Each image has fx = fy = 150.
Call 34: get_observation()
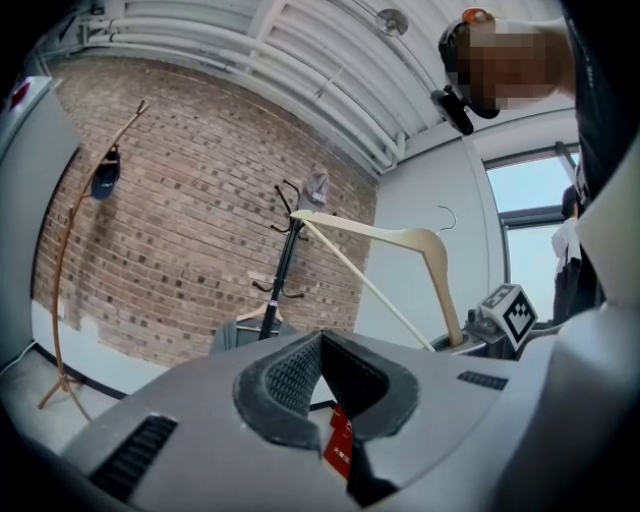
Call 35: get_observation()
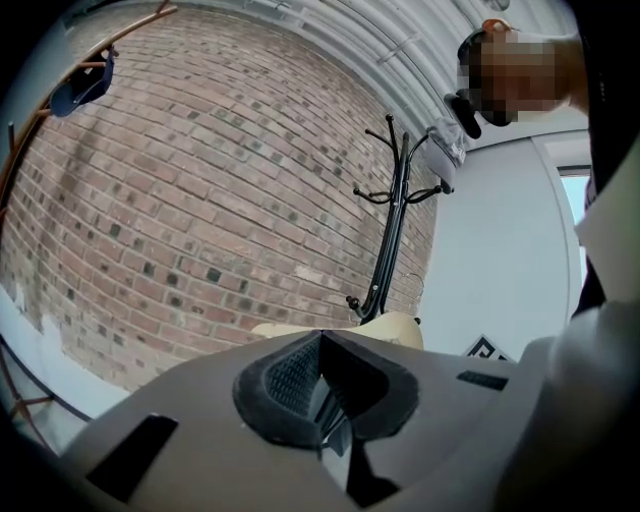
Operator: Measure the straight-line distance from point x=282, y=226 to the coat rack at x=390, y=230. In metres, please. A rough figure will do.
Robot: 0.4
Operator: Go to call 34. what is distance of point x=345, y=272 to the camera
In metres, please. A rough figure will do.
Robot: 1.4
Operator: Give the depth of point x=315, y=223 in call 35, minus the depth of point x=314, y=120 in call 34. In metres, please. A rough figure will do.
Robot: -0.7
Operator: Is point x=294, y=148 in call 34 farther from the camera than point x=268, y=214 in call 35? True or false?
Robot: true
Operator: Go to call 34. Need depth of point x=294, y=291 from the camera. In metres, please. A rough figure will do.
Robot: 1.1
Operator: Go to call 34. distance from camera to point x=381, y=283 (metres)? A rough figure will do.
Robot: 1.4
